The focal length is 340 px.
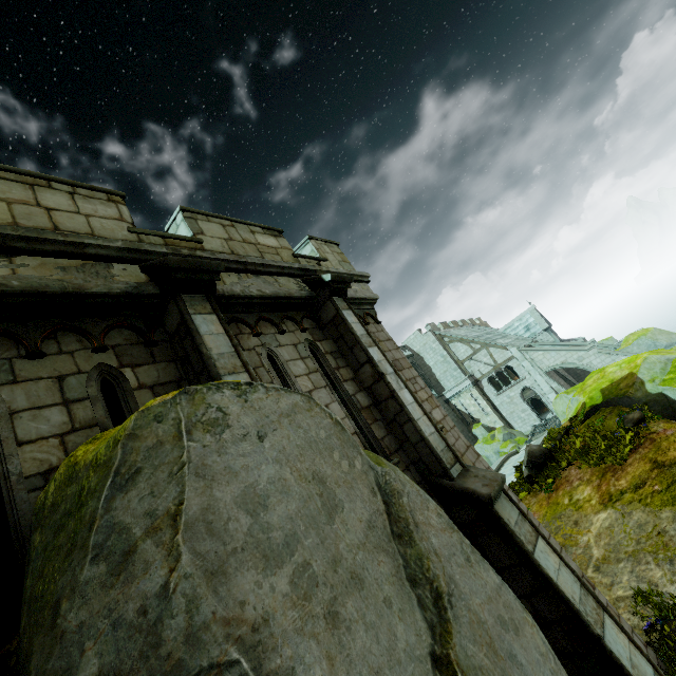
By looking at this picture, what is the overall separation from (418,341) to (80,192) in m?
35.3

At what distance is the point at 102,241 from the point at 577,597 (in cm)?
782

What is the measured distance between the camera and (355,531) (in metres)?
2.19

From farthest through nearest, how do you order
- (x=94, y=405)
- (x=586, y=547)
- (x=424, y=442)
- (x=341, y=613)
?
1. (x=586, y=547)
2. (x=424, y=442)
3. (x=94, y=405)
4. (x=341, y=613)

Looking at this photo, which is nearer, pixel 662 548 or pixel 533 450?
pixel 662 548

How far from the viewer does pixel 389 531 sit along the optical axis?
2.38m

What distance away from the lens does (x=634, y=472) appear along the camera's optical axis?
9.95 metres

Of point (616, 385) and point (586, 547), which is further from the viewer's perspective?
point (616, 385)

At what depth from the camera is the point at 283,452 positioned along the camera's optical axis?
7.25 feet

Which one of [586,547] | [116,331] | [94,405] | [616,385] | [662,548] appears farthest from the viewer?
[616,385]

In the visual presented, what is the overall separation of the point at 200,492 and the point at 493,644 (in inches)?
83.4

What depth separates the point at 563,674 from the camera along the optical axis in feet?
7.85

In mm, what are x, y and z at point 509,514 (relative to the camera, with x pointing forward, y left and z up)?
(5141, -2610, -2691)

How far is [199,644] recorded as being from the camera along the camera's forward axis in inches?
56.8

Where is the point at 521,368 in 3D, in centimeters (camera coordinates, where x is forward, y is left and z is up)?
(3206, -1738, -286)

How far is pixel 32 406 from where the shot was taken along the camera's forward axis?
3.00m

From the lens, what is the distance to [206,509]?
174cm

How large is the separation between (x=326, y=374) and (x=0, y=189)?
486 centimetres

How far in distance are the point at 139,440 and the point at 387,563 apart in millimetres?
1713

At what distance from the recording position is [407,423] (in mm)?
5727

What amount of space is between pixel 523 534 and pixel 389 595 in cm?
402

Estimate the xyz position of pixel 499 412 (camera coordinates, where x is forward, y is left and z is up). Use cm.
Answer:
(3347, -1595, -737)

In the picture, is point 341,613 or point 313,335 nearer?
point 341,613
